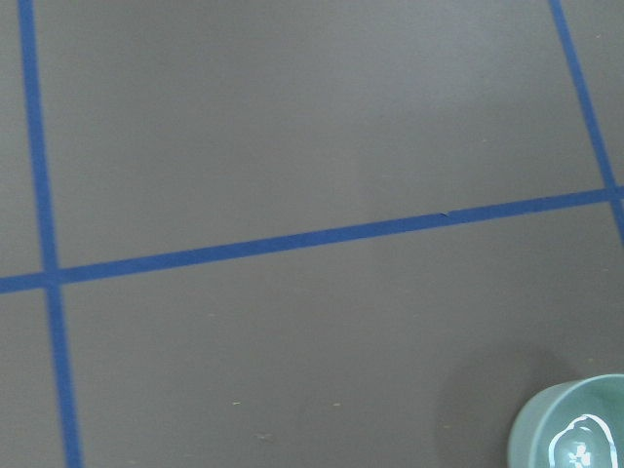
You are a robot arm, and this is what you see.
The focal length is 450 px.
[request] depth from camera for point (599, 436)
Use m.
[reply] About 0.307 m.
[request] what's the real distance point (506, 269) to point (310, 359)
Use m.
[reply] About 0.153 m.
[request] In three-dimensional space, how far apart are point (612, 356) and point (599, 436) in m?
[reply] About 0.056 m.
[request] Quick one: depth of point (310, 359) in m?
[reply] About 0.296 m.
